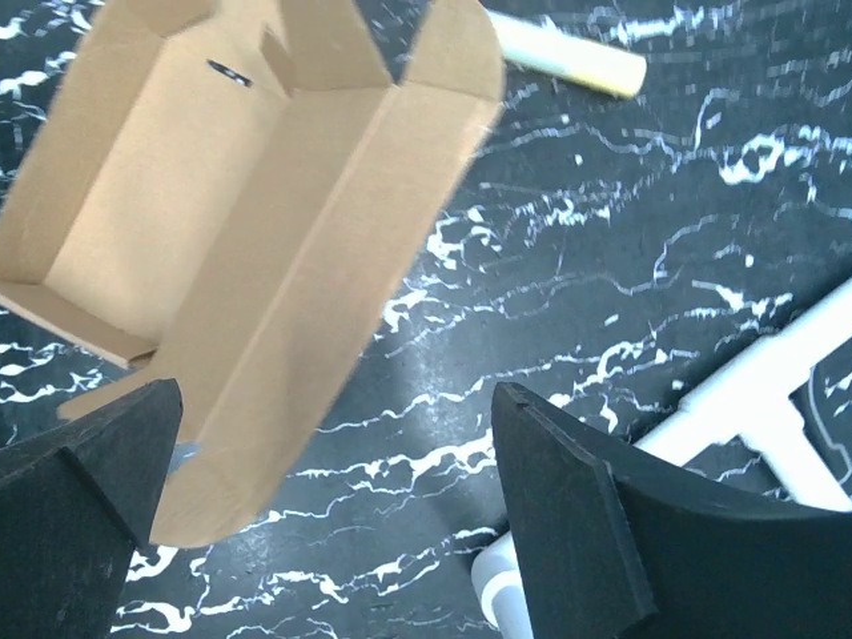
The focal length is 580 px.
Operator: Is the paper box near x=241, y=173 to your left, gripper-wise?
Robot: Yes.
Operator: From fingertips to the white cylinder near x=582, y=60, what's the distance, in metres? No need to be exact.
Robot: 0.30m.
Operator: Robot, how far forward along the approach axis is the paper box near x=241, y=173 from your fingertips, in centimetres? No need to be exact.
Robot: 22cm.
